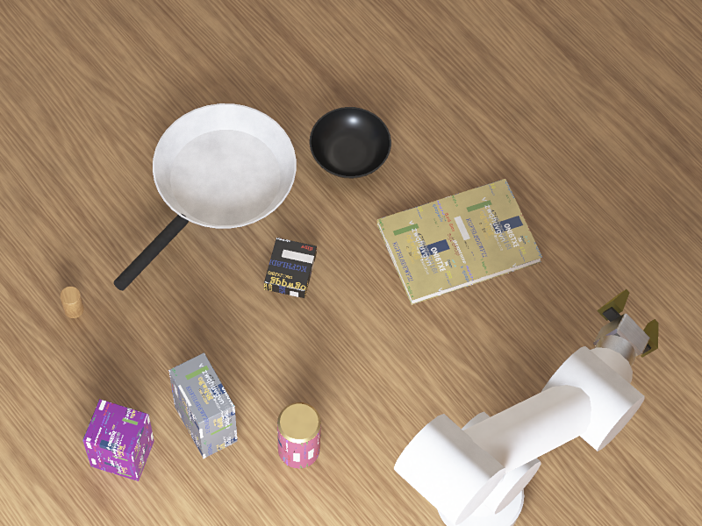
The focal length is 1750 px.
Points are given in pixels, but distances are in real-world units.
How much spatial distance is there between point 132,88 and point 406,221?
0.540 metres

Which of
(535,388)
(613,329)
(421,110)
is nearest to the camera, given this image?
(613,329)

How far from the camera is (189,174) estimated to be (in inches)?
116.62

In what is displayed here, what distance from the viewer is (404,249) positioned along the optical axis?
2895 millimetres

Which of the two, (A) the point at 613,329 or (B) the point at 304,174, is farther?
(B) the point at 304,174

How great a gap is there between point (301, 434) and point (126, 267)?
0.420 meters

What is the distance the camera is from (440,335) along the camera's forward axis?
9.344ft

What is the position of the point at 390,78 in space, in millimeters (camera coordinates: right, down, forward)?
(68, -323, 3063)

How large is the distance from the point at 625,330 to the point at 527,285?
0.341 metres

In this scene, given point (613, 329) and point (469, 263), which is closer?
point (613, 329)

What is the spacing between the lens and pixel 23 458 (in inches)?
107.63

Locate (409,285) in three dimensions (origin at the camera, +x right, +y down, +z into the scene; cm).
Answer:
(9.6, 3.7, 286.6)

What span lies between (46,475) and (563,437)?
0.826m

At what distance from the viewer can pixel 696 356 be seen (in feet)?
9.334

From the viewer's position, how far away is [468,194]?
2945 mm

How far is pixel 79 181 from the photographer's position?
2954 millimetres

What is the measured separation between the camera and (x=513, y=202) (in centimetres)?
294.1
